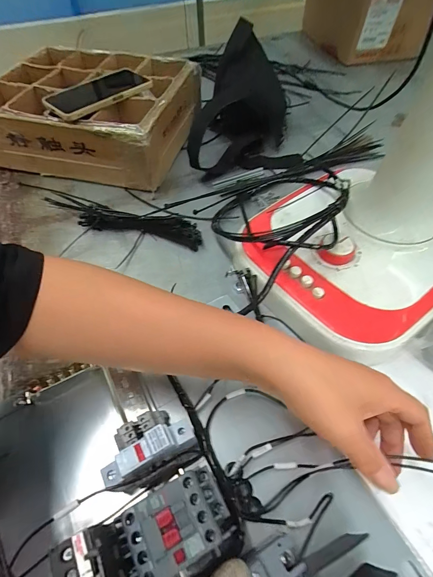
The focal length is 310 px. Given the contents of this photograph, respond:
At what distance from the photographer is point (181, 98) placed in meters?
0.569

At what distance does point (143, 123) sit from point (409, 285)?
16.53 inches

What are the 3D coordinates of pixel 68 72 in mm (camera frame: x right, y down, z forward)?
(-264, -386, 555)

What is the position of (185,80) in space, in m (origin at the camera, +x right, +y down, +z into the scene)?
(-0.057, -0.385, 0.574)

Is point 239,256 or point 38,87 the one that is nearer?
point 239,256

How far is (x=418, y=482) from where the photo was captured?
283mm

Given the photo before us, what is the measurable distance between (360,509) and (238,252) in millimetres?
293

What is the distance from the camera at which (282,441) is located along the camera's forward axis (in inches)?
11.64

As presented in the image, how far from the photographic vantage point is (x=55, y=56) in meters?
0.585

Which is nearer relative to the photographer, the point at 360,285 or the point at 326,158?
the point at 360,285

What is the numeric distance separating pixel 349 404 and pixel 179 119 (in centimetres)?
55.3

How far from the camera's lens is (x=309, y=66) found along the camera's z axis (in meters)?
0.847

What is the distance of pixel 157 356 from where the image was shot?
238 millimetres

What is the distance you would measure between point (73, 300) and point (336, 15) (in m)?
0.956

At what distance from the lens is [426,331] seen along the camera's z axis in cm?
34.4

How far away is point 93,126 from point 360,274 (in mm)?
429

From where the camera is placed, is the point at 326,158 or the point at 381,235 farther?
the point at 326,158

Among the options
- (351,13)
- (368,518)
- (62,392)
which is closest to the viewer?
(368,518)

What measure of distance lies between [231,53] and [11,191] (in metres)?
0.502

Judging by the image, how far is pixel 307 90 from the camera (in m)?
0.742

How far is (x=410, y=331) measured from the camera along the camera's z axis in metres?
0.336

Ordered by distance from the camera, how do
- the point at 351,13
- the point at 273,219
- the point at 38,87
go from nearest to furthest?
the point at 273,219
the point at 38,87
the point at 351,13

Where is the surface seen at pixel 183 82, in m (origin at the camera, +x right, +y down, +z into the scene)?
(-0.060, -0.379, 0.569)
